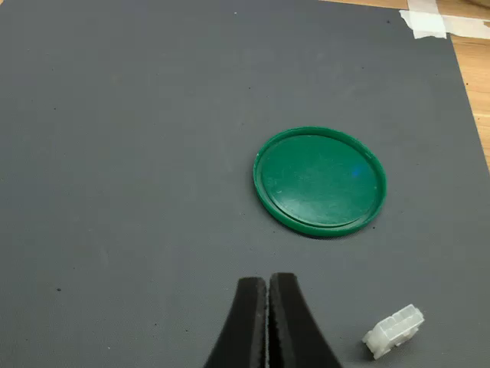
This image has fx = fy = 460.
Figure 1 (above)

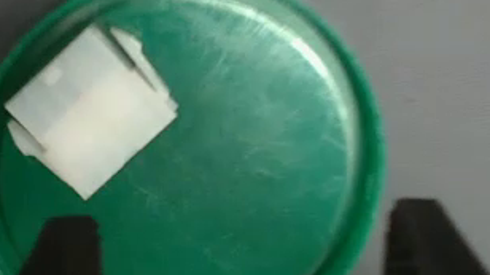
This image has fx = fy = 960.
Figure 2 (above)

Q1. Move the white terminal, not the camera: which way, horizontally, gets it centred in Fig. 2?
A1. right

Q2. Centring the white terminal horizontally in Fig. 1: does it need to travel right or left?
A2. left

